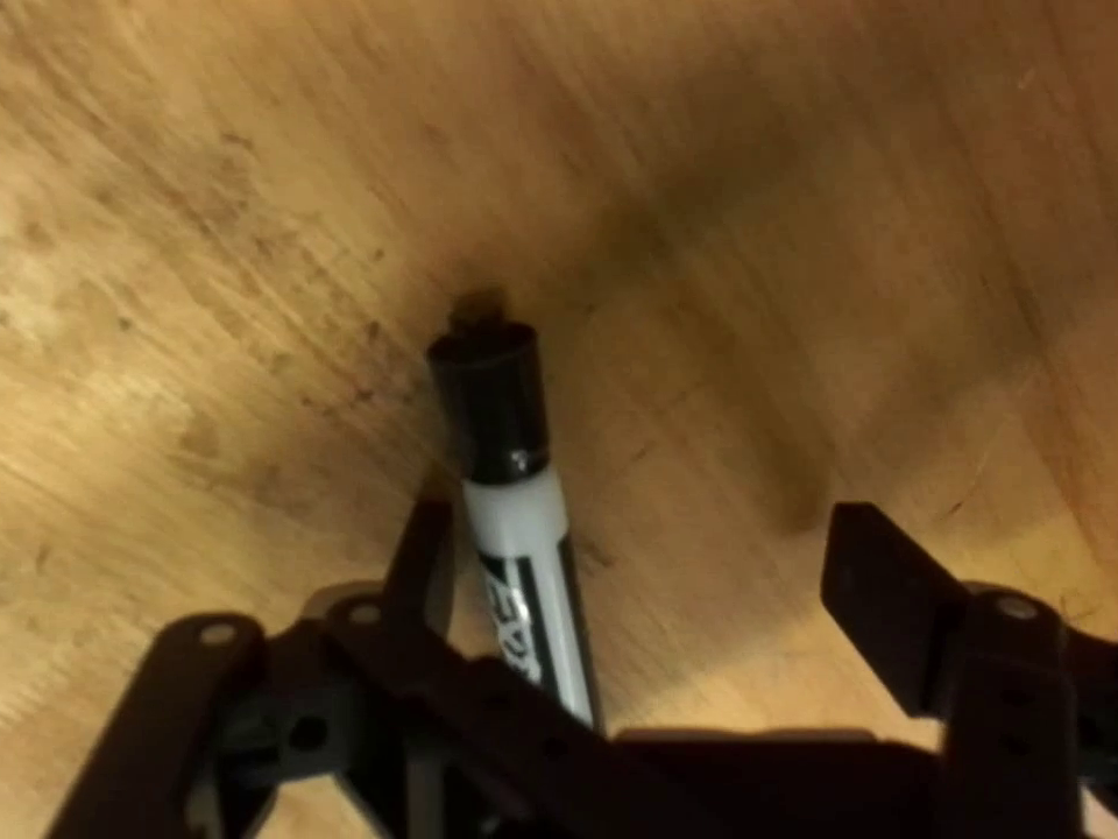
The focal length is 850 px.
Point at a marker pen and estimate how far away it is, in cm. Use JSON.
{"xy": [483, 353], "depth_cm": 13.2}
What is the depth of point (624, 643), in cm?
17.6
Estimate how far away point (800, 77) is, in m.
0.14
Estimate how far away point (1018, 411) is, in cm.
16.4
